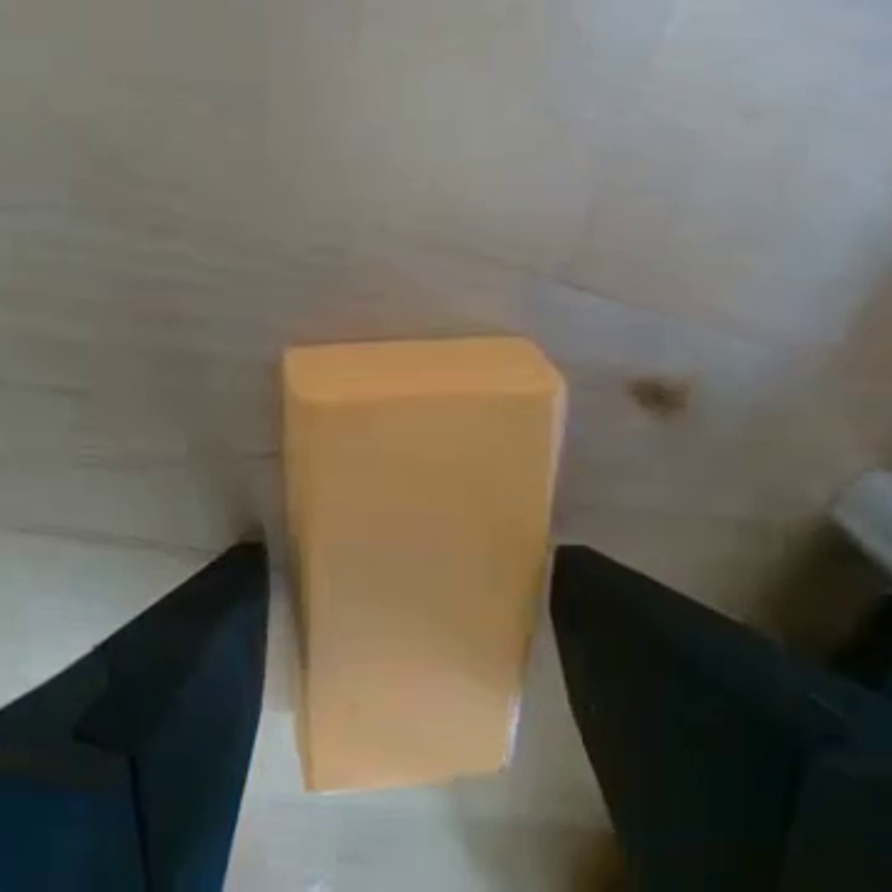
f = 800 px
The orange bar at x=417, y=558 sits 1.7 centimetres from the gripper's fingertips.
